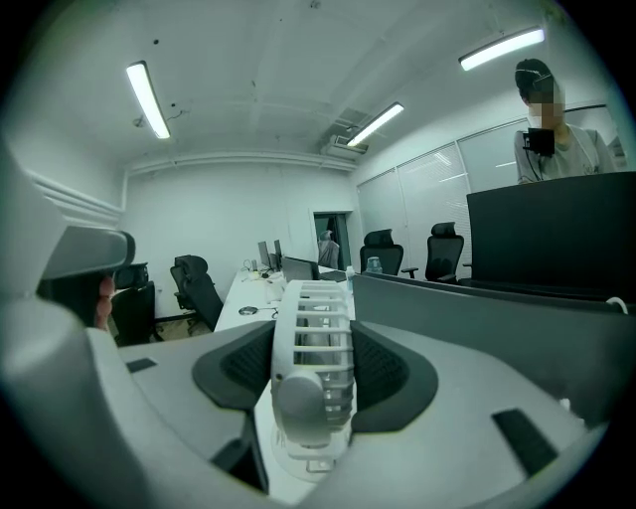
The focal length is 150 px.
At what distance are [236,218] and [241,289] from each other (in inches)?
67.70

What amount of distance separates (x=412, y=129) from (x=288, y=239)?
10.142 ft

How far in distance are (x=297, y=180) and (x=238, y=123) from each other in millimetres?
1624

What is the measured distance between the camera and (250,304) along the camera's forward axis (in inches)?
38.06

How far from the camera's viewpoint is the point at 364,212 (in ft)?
11.17

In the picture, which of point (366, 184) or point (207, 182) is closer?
point (207, 182)

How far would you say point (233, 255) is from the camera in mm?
2528

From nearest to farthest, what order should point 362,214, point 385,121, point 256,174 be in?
point 385,121
point 256,174
point 362,214

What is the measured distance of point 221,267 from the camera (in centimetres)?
242.7

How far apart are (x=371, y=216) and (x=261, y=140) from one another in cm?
286.2

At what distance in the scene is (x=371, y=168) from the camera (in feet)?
9.63

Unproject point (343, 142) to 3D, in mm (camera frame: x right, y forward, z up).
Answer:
(535, 2657, 2205)

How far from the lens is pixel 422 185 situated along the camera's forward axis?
2.07m

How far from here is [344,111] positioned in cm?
231.1

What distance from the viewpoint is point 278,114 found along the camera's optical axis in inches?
81.83

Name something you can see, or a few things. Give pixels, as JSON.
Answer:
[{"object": "person", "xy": [556, 138]}, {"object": "fan", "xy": [316, 398]}, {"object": "dark monitor", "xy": [552, 234]}]

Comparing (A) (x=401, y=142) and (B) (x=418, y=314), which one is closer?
(B) (x=418, y=314)

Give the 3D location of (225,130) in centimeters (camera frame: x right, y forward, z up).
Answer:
(-171.3, 208.8, 223.4)
